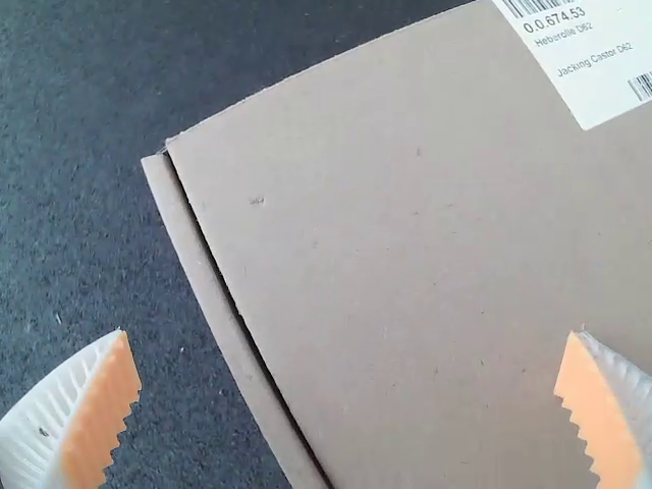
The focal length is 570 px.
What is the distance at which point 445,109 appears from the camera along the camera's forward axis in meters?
0.12

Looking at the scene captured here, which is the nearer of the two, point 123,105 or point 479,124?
point 479,124

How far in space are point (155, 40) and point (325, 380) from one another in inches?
8.05

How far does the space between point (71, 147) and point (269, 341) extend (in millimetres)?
176

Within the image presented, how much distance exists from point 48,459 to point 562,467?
0.11 meters

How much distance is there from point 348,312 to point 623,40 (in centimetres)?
10.4

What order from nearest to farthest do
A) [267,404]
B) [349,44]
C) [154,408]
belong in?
1. [267,404]
2. [154,408]
3. [349,44]

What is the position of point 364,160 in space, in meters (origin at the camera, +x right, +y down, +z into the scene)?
(0.003, -0.021, 0.123)

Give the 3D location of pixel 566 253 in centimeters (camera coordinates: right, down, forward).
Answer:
(4.8, 0.0, 11.8)

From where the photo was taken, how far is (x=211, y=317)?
117mm

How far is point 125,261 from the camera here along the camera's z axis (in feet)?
0.70

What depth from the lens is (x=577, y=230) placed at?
0.388ft

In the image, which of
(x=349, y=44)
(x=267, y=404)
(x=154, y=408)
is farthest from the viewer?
(x=349, y=44)

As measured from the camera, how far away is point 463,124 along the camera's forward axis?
12.3 centimetres

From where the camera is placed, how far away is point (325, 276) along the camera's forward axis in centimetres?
11.8

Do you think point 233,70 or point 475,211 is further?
point 233,70

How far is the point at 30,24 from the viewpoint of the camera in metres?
0.26

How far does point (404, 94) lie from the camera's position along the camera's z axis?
0.12 m

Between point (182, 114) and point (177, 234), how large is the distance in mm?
125

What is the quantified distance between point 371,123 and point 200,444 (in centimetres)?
13.6

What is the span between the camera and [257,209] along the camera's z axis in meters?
0.12

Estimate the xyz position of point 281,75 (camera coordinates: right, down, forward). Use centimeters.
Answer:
(-3.0, -7.7, 23.0)

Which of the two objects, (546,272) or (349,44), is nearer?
(546,272)
